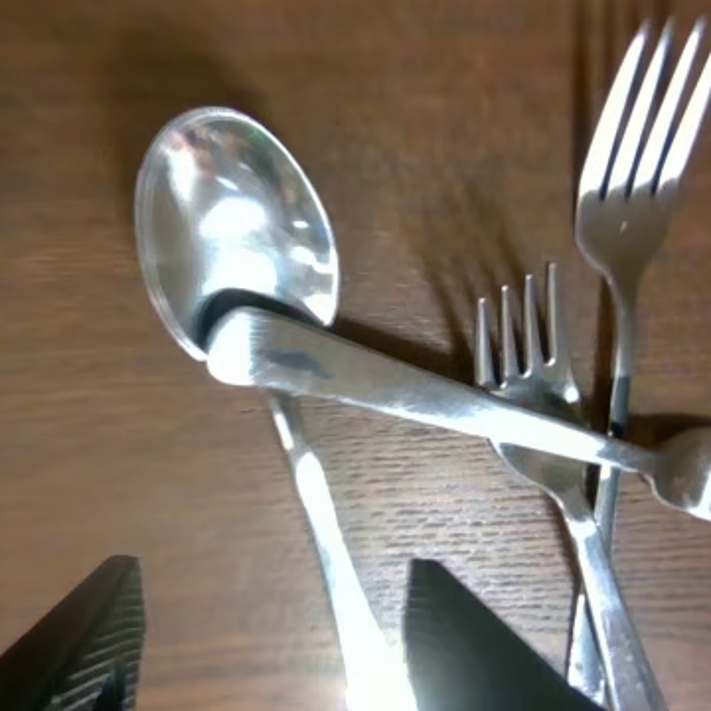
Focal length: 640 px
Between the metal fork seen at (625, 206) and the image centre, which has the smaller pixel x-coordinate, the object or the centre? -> the centre
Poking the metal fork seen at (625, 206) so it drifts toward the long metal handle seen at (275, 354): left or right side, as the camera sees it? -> right
